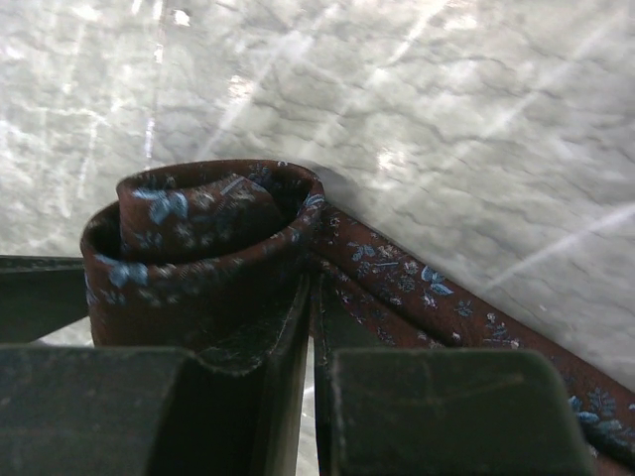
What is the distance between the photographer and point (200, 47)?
13.8cm

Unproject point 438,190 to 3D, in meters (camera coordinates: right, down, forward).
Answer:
(0.036, -0.014, 0.122)

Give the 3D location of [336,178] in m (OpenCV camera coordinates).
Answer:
(0.004, -0.020, 0.135)

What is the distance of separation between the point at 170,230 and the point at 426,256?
0.08 metres

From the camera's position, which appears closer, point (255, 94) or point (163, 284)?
point (163, 284)

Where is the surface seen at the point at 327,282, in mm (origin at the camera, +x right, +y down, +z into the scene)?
(1, 16, 133)

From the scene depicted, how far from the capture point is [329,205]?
139mm

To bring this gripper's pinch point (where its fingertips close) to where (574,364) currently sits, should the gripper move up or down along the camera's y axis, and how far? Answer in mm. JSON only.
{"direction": "down", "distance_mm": 20}

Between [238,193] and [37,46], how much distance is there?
136 mm

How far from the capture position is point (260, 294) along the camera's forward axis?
116 mm

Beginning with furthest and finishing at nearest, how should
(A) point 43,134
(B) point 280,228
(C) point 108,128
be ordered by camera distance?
(A) point 43,134, (C) point 108,128, (B) point 280,228

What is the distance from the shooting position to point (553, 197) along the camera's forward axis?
0.359 ft

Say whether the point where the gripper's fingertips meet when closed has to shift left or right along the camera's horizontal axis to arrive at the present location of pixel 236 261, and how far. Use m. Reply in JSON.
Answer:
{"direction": "left", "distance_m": 0.019}

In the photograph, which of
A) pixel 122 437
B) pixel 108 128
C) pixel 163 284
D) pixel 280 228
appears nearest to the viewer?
pixel 122 437

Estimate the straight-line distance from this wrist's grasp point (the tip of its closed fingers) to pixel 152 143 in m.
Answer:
0.09

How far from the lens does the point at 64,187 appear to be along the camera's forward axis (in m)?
0.20

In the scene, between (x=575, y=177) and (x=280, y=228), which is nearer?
(x=575, y=177)

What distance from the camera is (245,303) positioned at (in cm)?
11.3

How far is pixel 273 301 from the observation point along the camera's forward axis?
0.368 feet

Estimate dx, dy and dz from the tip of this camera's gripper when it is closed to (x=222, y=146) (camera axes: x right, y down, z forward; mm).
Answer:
(-34, -53, 1)

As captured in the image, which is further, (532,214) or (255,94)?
(255,94)

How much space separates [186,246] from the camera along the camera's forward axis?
0.11 m

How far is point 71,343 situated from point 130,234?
0.21 metres

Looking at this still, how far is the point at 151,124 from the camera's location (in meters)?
0.16

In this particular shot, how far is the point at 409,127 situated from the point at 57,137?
0.571 feet

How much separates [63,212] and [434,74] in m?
0.21

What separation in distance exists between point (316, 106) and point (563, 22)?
0.232ft
